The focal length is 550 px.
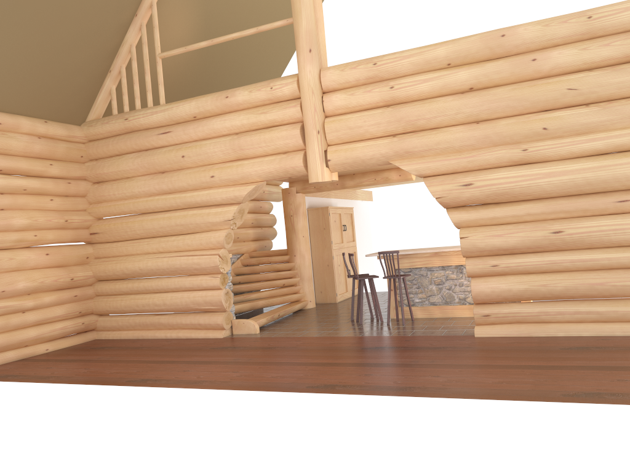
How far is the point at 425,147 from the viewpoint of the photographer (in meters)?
8.39

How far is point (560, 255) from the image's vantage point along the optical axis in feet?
25.2

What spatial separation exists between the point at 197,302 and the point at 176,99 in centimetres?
552

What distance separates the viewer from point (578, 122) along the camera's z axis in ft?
24.6

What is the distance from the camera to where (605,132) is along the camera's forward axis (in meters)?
7.45

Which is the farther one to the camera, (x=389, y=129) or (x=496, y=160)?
(x=389, y=129)

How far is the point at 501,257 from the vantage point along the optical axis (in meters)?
8.03

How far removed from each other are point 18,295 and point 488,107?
854 cm

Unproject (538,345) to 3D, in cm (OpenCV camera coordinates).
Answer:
(294, 145, 719)

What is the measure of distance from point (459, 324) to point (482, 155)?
2.91 m

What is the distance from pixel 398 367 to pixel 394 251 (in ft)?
10.4

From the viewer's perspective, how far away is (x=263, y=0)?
13.4 meters

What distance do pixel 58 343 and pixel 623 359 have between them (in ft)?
30.7

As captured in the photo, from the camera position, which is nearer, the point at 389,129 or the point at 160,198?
the point at 389,129

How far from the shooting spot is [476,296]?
813 cm

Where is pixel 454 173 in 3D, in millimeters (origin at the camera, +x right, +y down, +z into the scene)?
(2137, -967, 8365)

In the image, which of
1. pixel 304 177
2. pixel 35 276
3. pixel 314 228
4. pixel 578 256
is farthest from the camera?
pixel 314 228

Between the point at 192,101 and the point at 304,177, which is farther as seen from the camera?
the point at 304,177

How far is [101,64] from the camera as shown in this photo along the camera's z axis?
35.2 feet

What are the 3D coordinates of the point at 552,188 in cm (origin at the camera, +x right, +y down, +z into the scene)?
(334, -66, 766)

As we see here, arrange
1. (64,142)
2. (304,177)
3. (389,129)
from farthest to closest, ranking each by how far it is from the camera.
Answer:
(304,177)
(64,142)
(389,129)

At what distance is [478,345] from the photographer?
24.7 feet

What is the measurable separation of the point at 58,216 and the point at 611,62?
970cm
